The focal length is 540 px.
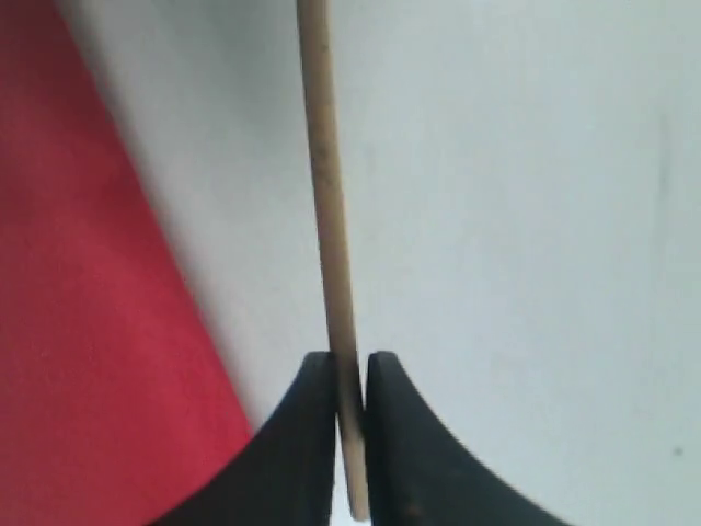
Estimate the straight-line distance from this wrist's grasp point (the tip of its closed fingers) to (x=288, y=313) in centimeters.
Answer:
4.6

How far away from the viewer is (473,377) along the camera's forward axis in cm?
18.2

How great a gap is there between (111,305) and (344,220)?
2.52 inches

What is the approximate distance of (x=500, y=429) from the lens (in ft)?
0.629

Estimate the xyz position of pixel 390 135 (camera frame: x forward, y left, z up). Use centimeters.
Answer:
(14.7, -1.1, 2.9)

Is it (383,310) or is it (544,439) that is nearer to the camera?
(383,310)

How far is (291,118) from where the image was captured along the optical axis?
0.141m

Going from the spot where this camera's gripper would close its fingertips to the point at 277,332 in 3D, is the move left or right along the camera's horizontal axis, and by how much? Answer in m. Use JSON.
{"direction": "left", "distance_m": 0.023}

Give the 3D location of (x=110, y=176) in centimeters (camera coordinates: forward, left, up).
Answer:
(13.0, 5.7, 1.6)

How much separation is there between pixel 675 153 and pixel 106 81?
0.163 m

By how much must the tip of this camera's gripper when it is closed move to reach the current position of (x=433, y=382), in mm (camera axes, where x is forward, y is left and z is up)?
(59, -26, -13)

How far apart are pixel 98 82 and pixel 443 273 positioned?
4.20 inches

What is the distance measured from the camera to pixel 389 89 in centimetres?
14.3

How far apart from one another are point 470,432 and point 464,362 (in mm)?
29

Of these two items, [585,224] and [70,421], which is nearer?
[70,421]

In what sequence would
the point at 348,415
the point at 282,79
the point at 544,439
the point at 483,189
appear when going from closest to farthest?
the point at 348,415
the point at 282,79
the point at 483,189
the point at 544,439

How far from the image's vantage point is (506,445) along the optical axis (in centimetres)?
19.5

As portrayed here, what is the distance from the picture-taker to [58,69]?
12.2 cm

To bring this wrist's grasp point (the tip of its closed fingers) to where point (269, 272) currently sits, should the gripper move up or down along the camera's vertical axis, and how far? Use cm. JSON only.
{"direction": "up", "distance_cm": 2.5}

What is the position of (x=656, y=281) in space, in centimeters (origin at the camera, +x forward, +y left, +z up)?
(18.4, -10.4, -1.3)

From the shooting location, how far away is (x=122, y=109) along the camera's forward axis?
131 mm

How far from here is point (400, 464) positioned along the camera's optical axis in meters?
0.074

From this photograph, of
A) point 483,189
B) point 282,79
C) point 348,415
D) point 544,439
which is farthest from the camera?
point 544,439

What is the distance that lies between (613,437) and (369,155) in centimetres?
14.6

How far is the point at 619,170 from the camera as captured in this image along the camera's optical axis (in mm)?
166

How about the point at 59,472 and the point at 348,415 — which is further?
the point at 59,472

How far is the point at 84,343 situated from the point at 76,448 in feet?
0.108
